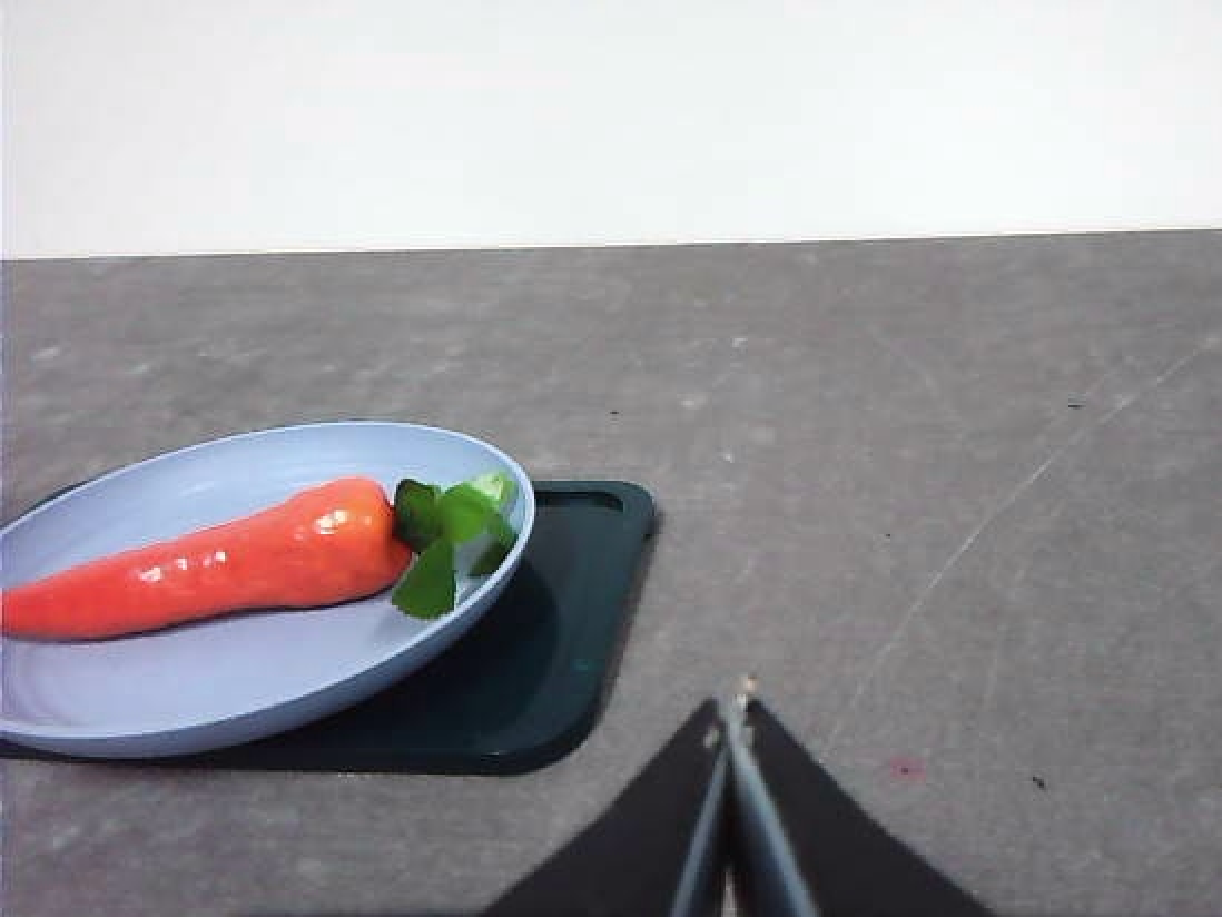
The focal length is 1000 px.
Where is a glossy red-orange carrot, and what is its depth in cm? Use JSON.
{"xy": [323, 546], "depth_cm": 33.7}
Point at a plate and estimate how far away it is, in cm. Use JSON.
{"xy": [230, 679], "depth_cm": 32.4}
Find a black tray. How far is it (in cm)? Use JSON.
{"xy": [513, 695], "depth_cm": 31.6}
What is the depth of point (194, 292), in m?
0.706
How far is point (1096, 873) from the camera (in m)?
0.257
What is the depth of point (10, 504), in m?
0.452
